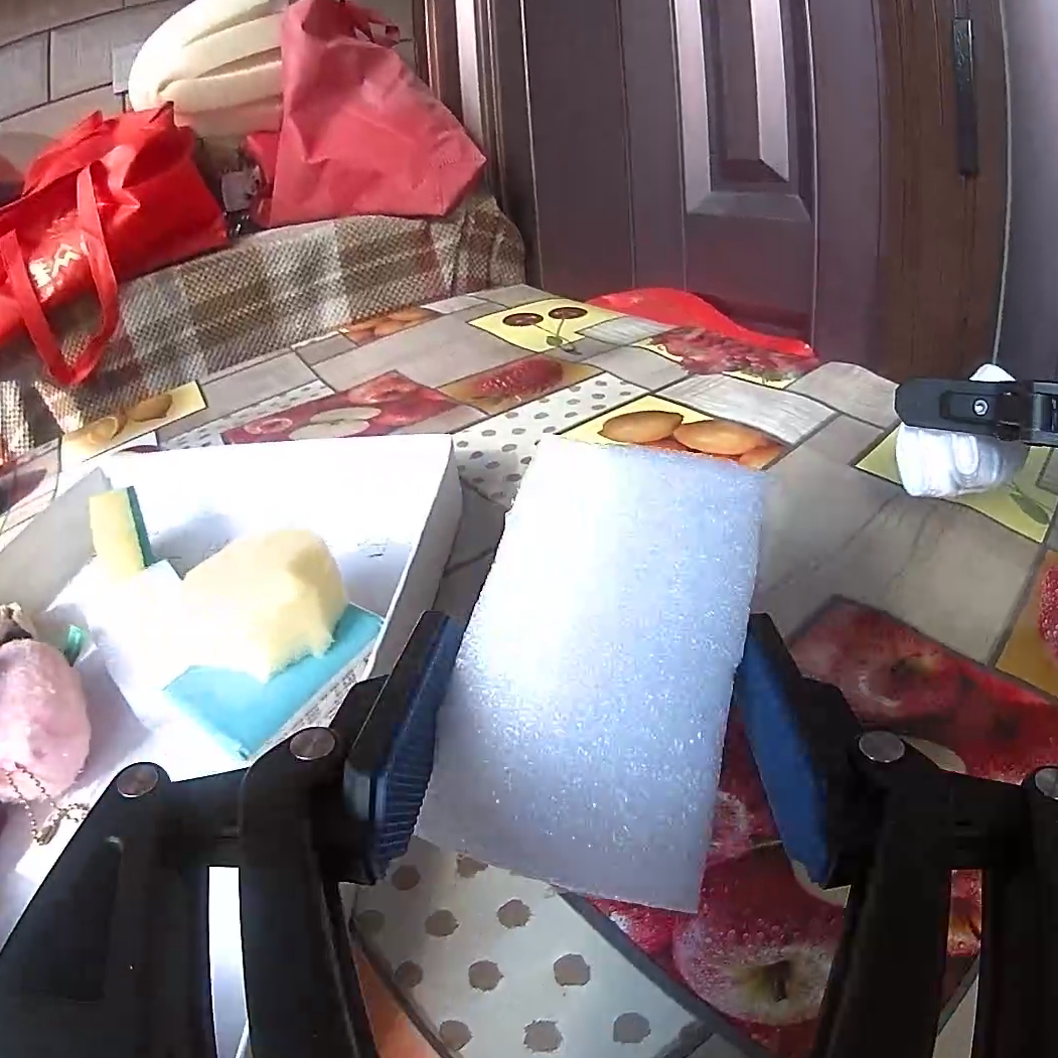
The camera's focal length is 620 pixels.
Tell me the width of the white foam sheet in the real world. I need it in cm.
4.8
What's the length of the vector from the white foam sheet at pixel (x=602, y=667) to the white box at pixel (x=421, y=547), in cm?
14.2
I'd like to know which is nearer the camera: the white box or the white foam sheet.
white foam sheet
